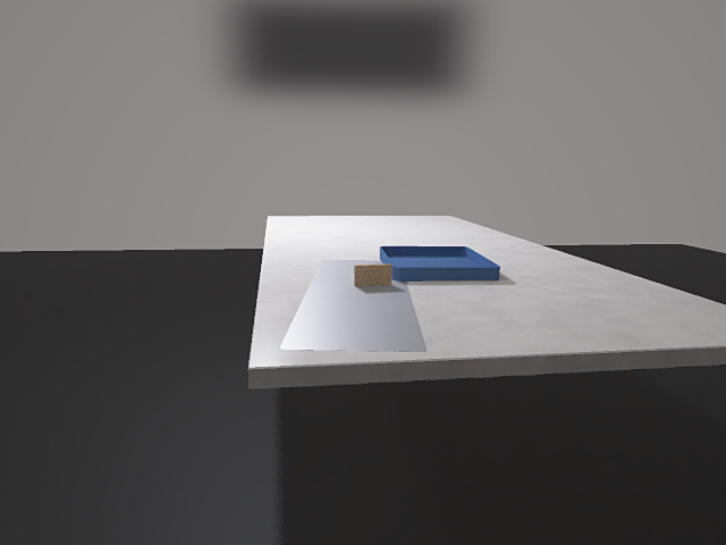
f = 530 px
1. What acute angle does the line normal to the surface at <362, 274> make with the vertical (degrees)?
90°
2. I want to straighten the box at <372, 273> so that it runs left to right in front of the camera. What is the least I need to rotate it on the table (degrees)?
14°
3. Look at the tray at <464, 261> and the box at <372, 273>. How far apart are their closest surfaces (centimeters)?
3.2 cm
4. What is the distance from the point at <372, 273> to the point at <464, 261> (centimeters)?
35.7 cm
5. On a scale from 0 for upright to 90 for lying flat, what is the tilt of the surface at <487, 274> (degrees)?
1°
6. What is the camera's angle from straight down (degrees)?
78°
